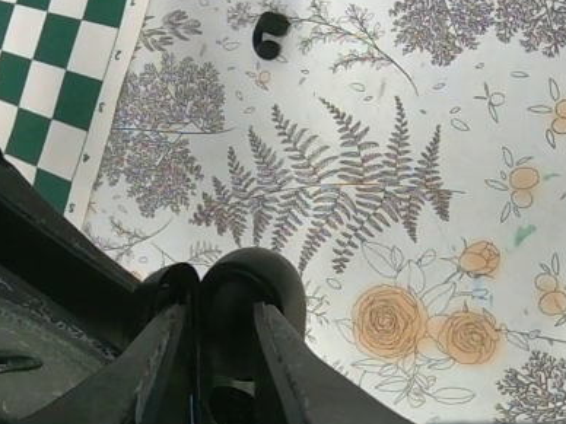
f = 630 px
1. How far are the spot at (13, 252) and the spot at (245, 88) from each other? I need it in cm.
24.8
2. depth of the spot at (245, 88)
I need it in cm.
38.6
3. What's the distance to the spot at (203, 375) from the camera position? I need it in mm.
155
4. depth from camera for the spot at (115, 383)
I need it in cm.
9.3
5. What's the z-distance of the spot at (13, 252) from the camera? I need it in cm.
15.8
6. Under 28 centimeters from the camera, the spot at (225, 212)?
Nope.
